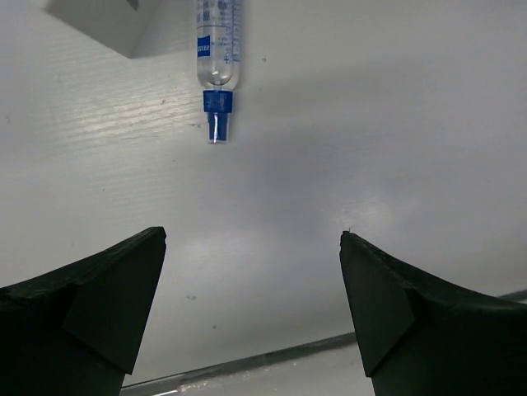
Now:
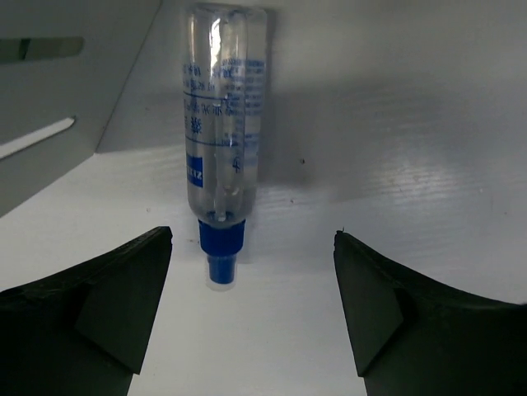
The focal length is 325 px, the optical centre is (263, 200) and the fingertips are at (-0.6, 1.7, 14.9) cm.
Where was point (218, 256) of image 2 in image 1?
[216, 113]
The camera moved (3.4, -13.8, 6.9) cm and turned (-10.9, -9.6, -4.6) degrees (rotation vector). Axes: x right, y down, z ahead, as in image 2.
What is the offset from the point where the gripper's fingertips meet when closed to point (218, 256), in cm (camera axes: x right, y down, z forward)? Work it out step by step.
Same point in image 1: (216, 113)
Lens distortion: small
With the camera's turn undone = (216, 113) rotated by (10.9, 9.6, 4.6) degrees = (280, 42)
Disparity in y = 42 - 256 = -214 px
Pixels from centre = 42 - 200 = -158 px
Depth = (focal length · move down - pixels from centre · move ahead) / disparity = (325 · (-13.8) - (-158) · 6.9) / (-214) = (-4485 - (-1090.2)) / (-214) = -3394.8 / (-214) = 15.9 cm
Right of the camera = (x - centre x) · depth / focal length = (218 - 263) · 15.9 / 325 = -2.2 cm
Down from the camera = (y - centre y) · depth / focal length = (256 - 200) · 15.9 / 325 = 2.7 cm
Offset = (right, down, depth) - fingertips = (-2.2, 2.7, 15.9) - (-0.6, 1.7, 14.9) = (-1.6, 1.0, 1.0) cm
If I closed now, would that point be between the fingertips? maybe
